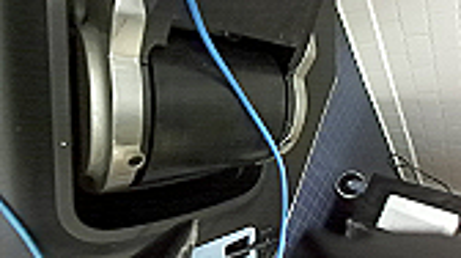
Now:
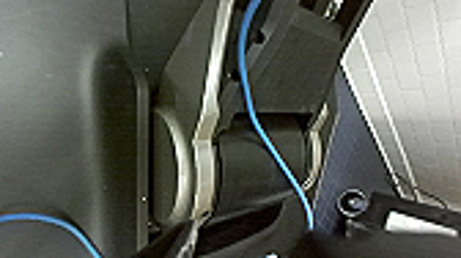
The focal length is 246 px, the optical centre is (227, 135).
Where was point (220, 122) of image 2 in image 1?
[149, 29]
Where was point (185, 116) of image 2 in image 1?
[97, 20]
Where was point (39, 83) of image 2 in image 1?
out of view
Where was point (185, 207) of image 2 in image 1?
[103, 149]
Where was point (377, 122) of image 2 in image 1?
[382, 102]
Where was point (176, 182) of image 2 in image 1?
[89, 114]
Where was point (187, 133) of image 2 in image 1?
[103, 44]
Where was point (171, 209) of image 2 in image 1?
[88, 153]
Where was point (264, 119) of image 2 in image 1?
[226, 50]
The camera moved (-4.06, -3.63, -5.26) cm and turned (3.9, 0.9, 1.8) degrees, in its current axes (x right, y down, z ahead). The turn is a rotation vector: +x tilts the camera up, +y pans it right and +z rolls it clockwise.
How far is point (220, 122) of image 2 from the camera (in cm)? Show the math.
Match in image 1: (149, 29)
Lens distortion: small
Without the rotation = (149, 29) rotated by (-3.9, -0.9, -1.8) degrees = (144, 50)
Disparity in x = 144 - 220 = -76 px
Pixels from centre = 144 - 227 = -83 px
Depth = (focal length * move right - pixels from centre * move ahead) / disparity = (246 * (-4.06) - (-83) * (-5.26)) / (-76) = (-998.76 - 436.58) / (-76) = -1435.34 / (-76) = 18.9 cm
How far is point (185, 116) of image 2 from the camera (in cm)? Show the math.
Match in image 1: (97, 20)
Lens distortion: small
Without the rotation = (97, 20) rotated by (-3.9, -0.9, -1.8) degrees = (93, 43)
Disparity in x = 93 - 185 = -92 px
Pixels from centre = 93 - 227 = -134 px
Depth = (focal length * move right - pixels from centre * move ahead) / disparity = (246 * (-4.06) - (-134) * (-5.26)) / (-92) = (-998.76 - 704.84) / (-92) = -1703.6 / (-92) = 18.5 cm
